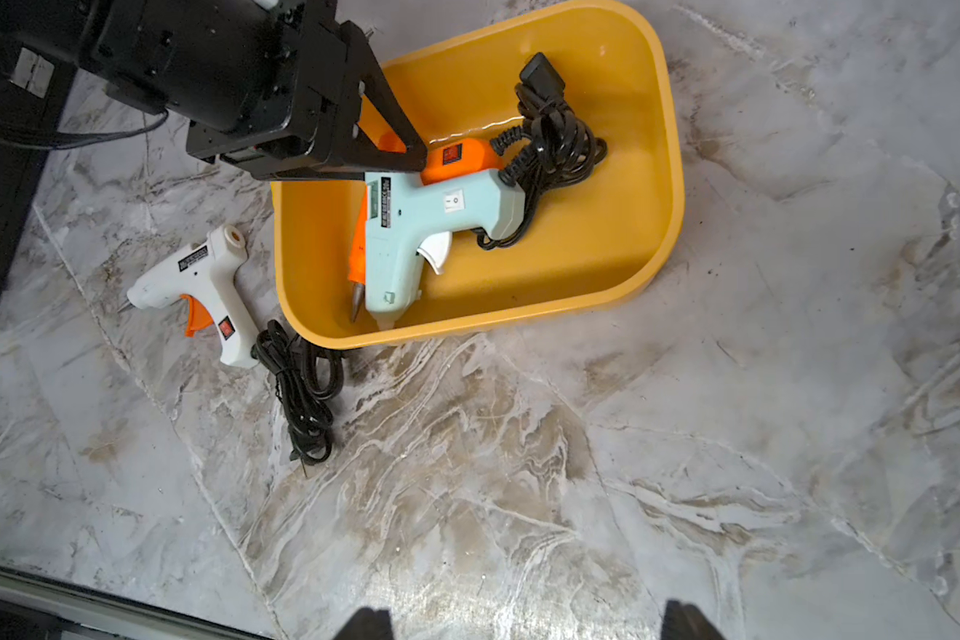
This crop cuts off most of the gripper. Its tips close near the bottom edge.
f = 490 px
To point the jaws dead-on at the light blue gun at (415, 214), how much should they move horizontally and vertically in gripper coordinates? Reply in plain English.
Aligning the claw with the light blue gun at (415, 214) in the gripper's own frame takes 0.071 meters to the left and 0.026 meters up.
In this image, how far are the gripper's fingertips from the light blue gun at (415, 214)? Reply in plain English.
The gap from the gripper tips to the light blue gun at (415, 214) is around 0.249 meters.
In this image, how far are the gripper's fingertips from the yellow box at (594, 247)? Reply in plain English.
The gap from the gripper tips to the yellow box at (594, 247) is around 0.248 meters.
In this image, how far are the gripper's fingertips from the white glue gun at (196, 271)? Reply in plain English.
The gap from the gripper tips to the white glue gun at (196, 271) is around 0.399 meters.
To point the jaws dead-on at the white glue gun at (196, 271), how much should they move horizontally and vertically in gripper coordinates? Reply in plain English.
The sideways and vertical offset from the gripper's axis to the white glue gun at (196, 271) is 0.261 meters to the left and 0.029 meters down.
